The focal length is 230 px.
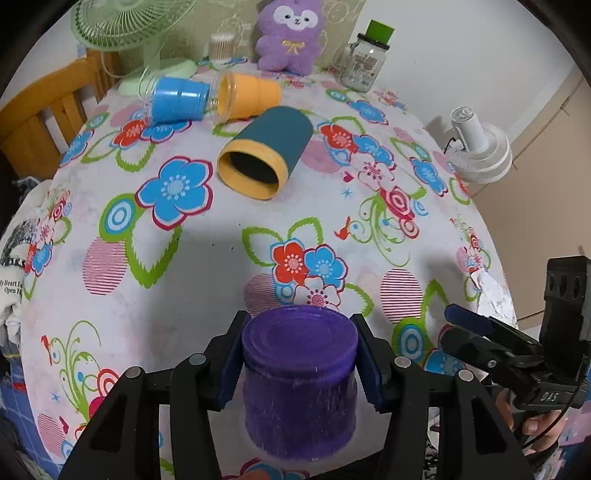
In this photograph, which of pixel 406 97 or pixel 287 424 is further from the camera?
pixel 406 97

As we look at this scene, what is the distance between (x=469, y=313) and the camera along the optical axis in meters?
0.17

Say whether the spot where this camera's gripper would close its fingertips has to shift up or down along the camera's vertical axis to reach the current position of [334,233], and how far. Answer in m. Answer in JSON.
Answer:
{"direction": "up", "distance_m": 0.059}

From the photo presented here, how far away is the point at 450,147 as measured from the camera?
0.58 m

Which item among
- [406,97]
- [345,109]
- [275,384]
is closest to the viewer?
[275,384]

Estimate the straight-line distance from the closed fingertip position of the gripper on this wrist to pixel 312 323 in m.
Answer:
0.03

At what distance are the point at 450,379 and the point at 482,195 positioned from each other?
4.444 ft

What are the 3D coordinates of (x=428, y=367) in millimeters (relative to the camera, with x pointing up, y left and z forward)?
(-113, -134, 185)

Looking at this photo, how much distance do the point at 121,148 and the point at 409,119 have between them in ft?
1.83

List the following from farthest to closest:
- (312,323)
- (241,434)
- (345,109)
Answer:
1. (345,109)
2. (241,434)
3. (312,323)

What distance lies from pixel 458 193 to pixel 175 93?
0.47 meters

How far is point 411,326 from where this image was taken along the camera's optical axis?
199mm

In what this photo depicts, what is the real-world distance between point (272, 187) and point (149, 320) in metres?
0.17

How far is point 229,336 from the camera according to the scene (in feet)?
0.31

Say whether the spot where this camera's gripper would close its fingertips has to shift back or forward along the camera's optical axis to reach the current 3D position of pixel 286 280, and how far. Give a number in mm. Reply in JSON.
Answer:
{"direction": "forward", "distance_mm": 59}

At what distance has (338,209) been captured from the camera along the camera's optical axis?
0.23 metres

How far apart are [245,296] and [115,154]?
252 millimetres

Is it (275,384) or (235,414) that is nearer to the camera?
(275,384)

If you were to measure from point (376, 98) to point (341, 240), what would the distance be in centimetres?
42.3

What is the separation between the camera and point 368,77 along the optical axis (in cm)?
35.6

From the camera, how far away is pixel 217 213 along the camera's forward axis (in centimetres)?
19.9

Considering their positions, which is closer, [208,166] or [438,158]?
[208,166]

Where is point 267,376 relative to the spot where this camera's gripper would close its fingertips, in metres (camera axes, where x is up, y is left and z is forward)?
(-0.011, 0.011, -0.051)

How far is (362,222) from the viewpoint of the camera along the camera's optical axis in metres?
0.23

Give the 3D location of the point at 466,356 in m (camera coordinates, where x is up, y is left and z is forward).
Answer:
(-0.061, -0.105, 0.102)

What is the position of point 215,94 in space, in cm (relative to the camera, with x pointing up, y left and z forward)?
(22.6, 11.3, 24.0)

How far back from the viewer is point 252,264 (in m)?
0.19
